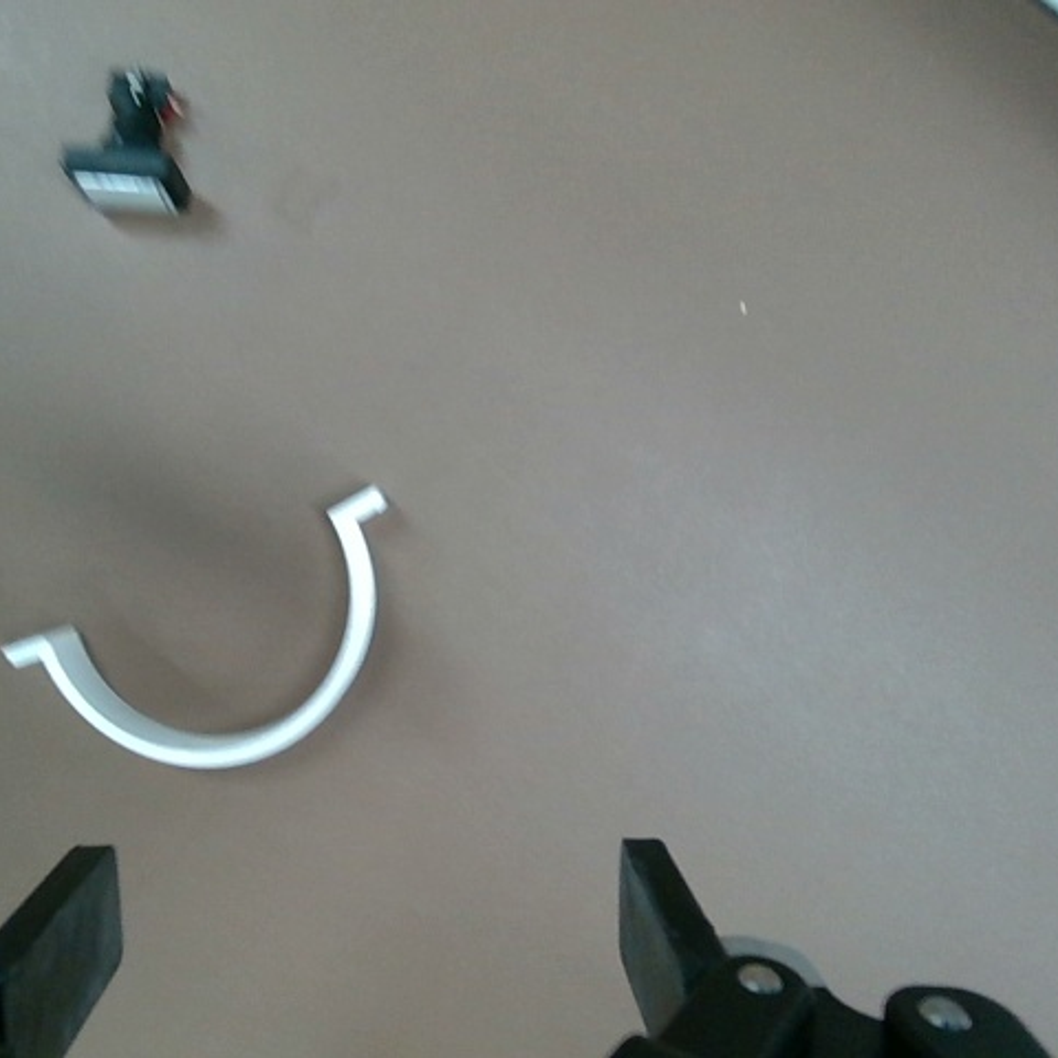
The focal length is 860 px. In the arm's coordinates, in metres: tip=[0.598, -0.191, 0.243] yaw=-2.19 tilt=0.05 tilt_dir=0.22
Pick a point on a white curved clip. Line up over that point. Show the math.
White curved clip: at (60, 651)
Spot straight below the gripper: (428, 639)
Error right in the image ≈ -0.176 m
Error up in the image ≈ -0.001 m
Image right, in the arm's axes = (cos(yaw), sin(yaw)) = (cos(-2.19), sin(-2.19)) = (-0.580, -0.814)
Image up, in the arm's axes = (-sin(yaw), cos(yaw)) = (0.814, -0.580)
Move = error right × image right + error up × image up = -0.176 × (-0.580, -0.814) + (-0.001) × (0.814, -0.580) = (0.101, 0.144) m
New position = tip + move = (0.598, -0.191) + (0.101, 0.144) = (0.699, -0.047) m
Length of the move = √(0.101² + 0.144²) = 0.176 m
Lined up to begin with (within 0.02 m)? 0.176 ≥ 0.02, so no
